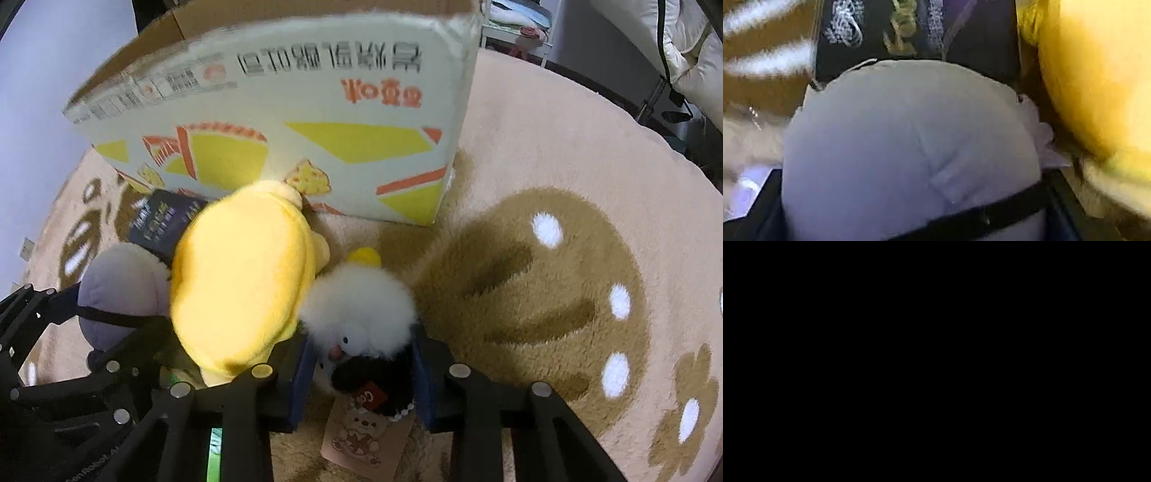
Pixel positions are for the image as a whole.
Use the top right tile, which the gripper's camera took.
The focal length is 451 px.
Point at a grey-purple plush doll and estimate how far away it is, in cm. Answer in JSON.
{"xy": [916, 191], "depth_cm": 8.5}
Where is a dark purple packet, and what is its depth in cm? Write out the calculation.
Pixel: (916, 23)
Opposite edges: (815, 23), (1017, 23)
Size in pixels = 1017 - 815 = 202 px
Actual size ~ 6.3 cm
Depth = focal length * actual size / size in pixels = 451 * 6.3 / 202 = 14.1 cm
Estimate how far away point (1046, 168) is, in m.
0.109
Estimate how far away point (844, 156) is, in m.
0.091
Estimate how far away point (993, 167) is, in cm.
9.0
